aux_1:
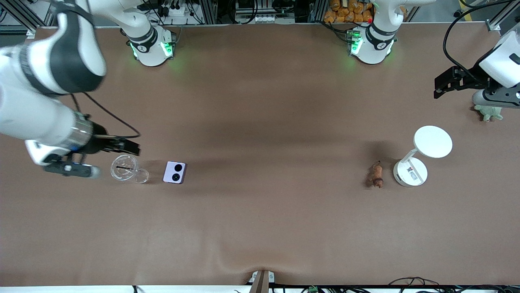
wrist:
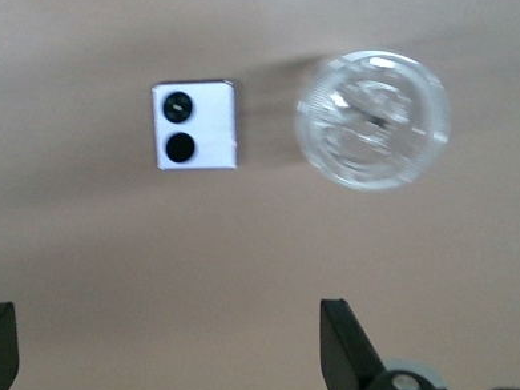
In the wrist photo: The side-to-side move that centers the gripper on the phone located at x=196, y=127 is 0.8 cm to the right.
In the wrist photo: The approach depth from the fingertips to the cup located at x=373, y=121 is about 18.9 cm.
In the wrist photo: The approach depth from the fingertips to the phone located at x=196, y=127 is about 33.5 cm.
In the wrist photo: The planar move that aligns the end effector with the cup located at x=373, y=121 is 12.8 cm to the right and 3.8 cm up.
